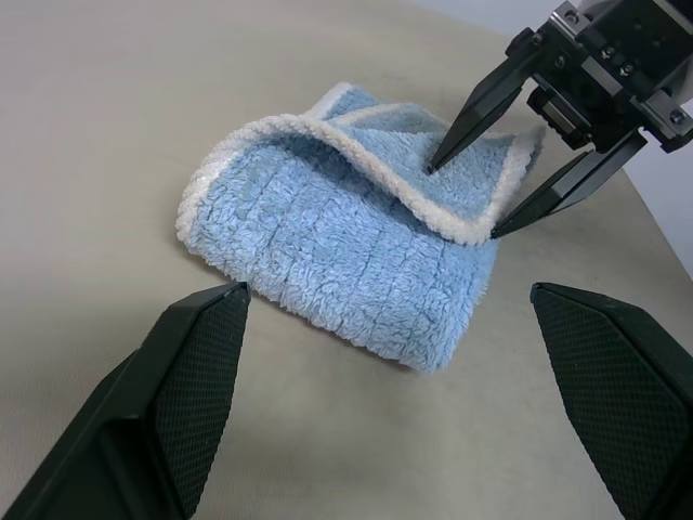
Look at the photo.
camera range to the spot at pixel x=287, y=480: 11.7 centimetres
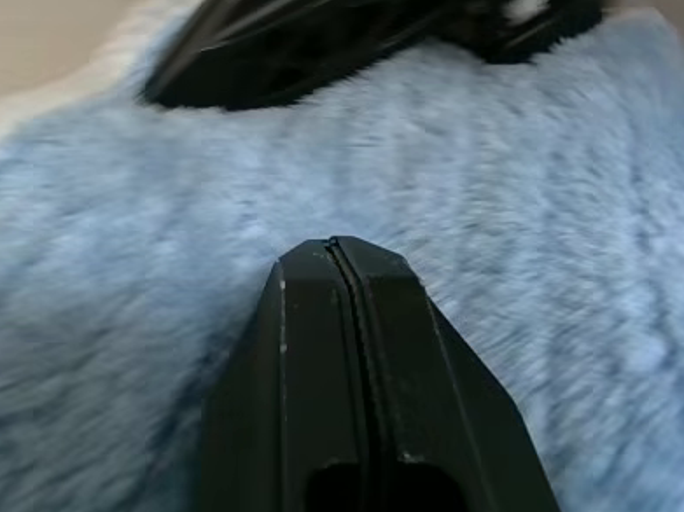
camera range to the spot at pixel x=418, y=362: 6.9 centimetres
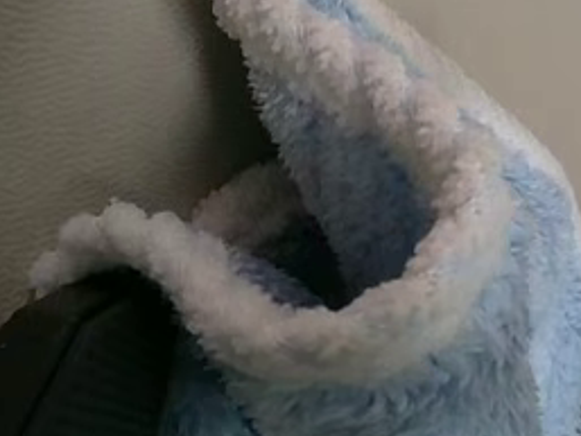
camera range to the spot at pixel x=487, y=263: 7.2 centimetres
